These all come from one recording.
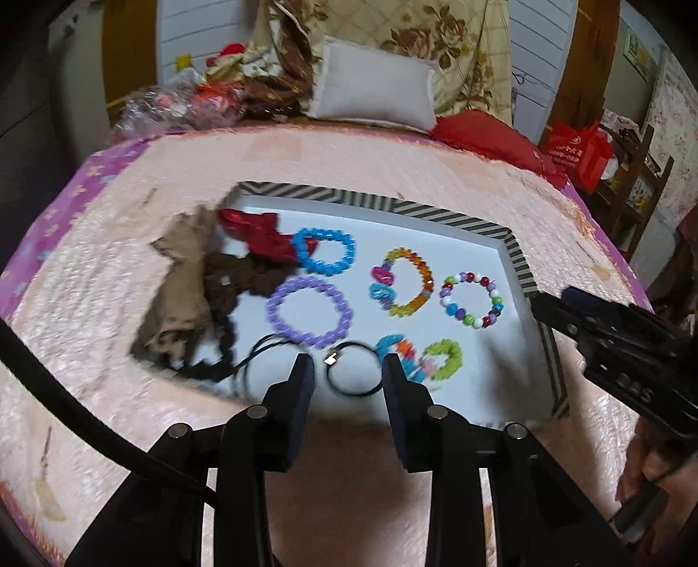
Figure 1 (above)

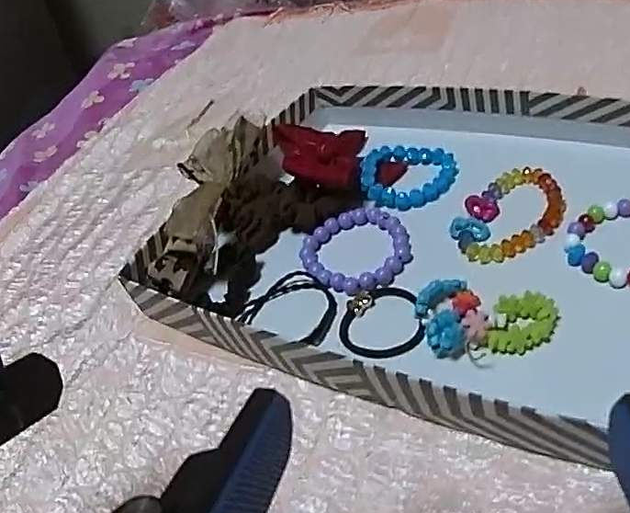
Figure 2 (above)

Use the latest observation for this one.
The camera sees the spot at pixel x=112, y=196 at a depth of 51.7 cm.
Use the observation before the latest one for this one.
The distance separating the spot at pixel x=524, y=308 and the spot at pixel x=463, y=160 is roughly 39.4 cm.
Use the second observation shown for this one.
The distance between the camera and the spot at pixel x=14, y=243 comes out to 51.8 cm.
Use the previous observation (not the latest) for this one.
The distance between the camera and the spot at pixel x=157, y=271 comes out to 22.9 cm.
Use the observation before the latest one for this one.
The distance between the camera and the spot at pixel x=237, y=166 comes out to 37.7 cm.
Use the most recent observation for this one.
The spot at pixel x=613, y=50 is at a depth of 43.4 cm.
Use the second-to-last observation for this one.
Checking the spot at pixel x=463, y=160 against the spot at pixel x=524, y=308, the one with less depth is the spot at pixel x=524, y=308.
